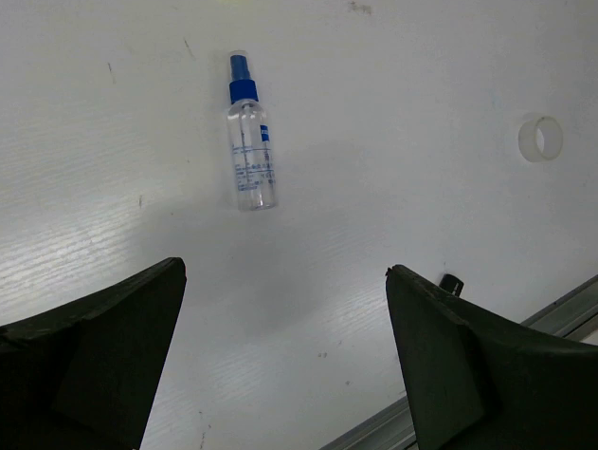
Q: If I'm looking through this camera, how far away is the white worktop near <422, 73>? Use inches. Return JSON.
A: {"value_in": 15.3}
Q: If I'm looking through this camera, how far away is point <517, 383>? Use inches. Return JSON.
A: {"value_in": 2.4}
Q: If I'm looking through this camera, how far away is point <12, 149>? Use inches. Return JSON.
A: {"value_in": 10.5}
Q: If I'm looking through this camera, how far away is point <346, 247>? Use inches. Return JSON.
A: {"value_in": 14.1}
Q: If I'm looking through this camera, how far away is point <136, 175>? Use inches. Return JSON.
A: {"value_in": 11.6}
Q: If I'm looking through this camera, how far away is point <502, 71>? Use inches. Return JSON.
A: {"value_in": 16.9}
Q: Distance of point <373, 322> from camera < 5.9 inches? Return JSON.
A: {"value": false}
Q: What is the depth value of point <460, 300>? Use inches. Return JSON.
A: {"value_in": 4.0}
